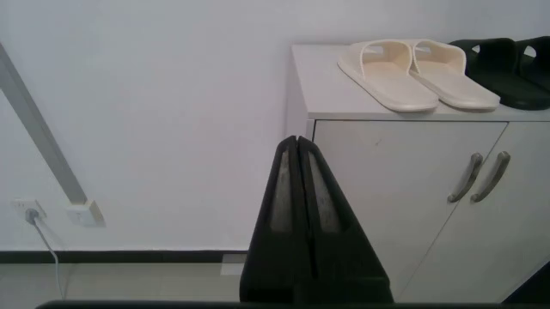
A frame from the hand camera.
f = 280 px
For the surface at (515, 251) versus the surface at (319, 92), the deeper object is the surface at (515, 251).
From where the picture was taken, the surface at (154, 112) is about 526 mm away.
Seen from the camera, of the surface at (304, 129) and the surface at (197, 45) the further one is the surface at (197, 45).
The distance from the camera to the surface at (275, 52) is 474 mm.
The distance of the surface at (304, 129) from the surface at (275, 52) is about 237 mm.
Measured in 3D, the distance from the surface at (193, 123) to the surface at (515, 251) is 599 mm.
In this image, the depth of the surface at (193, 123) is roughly 544 mm.
